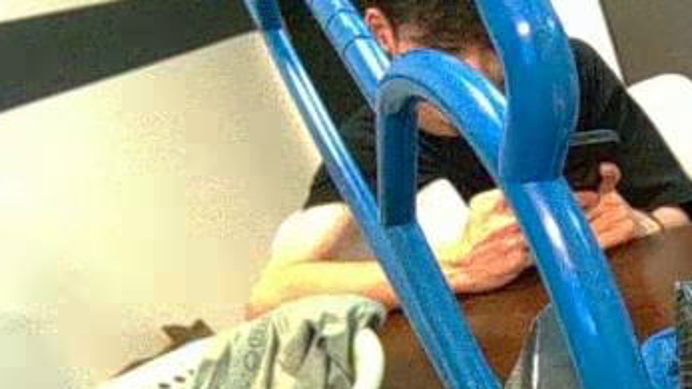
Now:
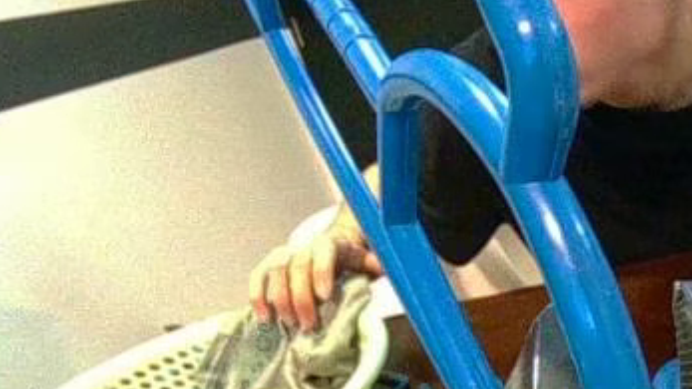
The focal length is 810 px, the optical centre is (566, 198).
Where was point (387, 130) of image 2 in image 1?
on the gripper
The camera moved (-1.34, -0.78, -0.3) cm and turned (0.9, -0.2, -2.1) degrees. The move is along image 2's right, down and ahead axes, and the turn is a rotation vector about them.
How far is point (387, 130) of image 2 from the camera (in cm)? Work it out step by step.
In image 1: it moves with the camera, so can't triangulate
Depth by eye ≈ 12.6 cm
